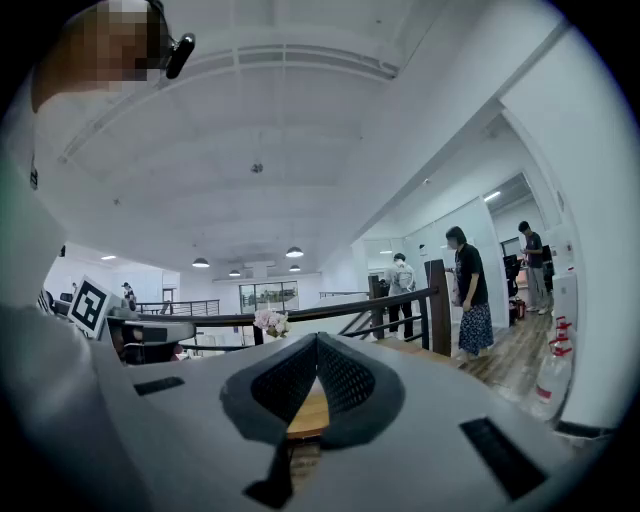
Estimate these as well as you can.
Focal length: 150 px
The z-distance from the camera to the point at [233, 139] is 1876 millimeters.
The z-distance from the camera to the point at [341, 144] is 2331 millimeters.
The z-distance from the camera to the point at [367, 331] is 1056 millimeters.
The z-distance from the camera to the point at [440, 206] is 2661 millimeters.
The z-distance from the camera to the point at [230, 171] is 2496 millimeters.
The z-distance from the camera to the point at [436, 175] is 2232 millimeters.
